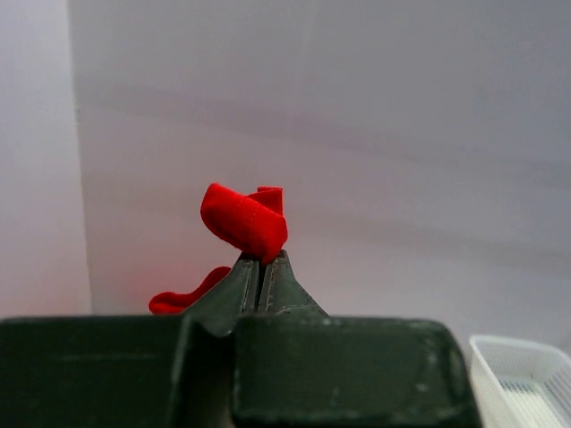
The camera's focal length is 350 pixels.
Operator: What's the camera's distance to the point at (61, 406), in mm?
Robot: 30 mm.
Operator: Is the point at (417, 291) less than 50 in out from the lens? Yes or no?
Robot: Yes.
